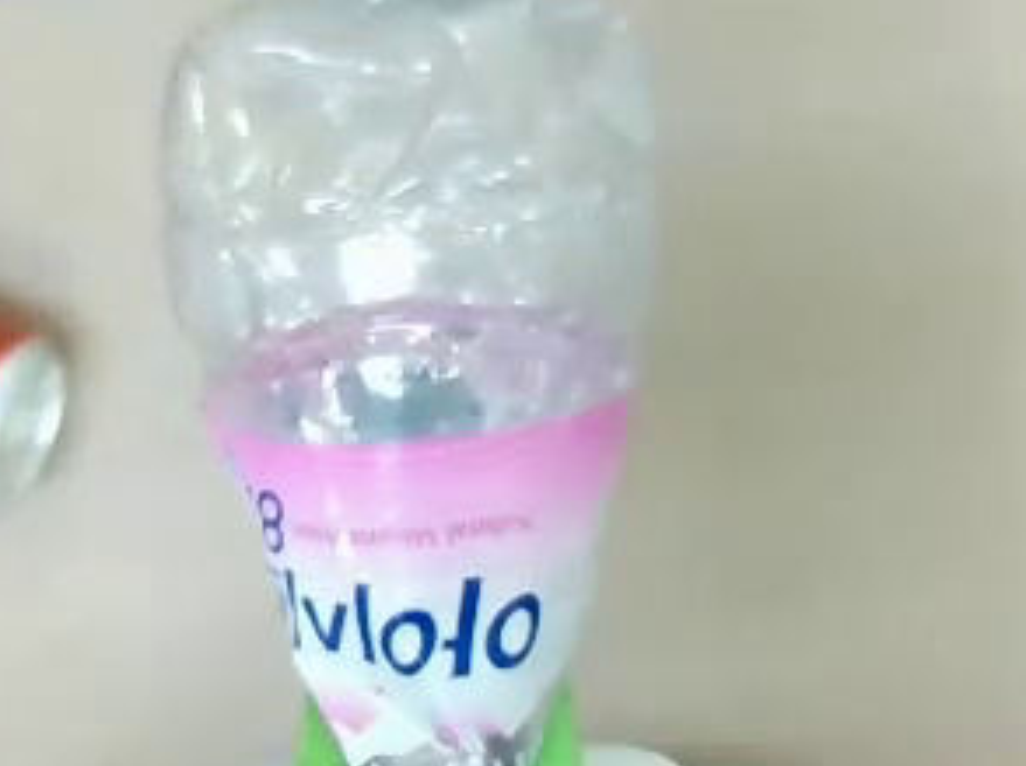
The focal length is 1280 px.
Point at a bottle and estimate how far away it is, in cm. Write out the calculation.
Location: (411, 173)
Edge pixels: (208, 376), (632, 376)
Apparent size = 632 - 208 = 424 px
Physical size ≈ 3.6 cm
Depth = focal length · physical size / apparent size = 1280 · 3.6 / 424 = 10.9 cm
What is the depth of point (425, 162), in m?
0.102
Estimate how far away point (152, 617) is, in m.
0.378
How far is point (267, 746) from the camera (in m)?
0.379
